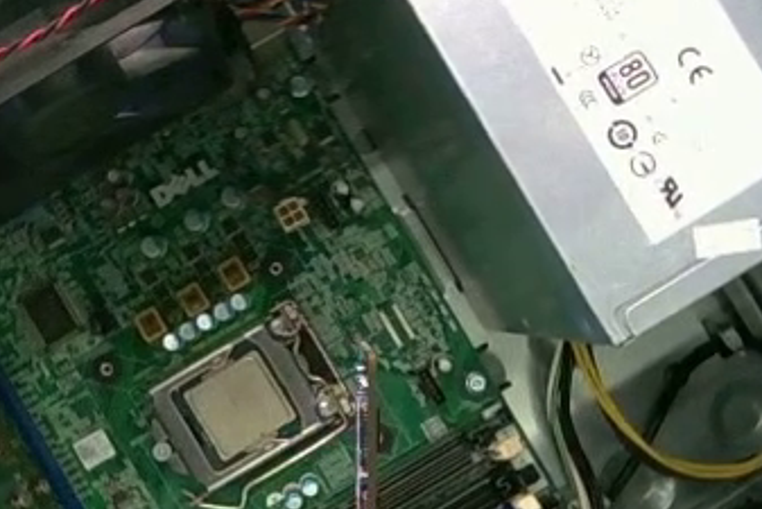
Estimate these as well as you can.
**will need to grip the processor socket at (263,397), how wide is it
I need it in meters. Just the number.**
0.066

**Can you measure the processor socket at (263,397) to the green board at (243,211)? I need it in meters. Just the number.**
0.071

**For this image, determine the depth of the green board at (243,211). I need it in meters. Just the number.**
0.343

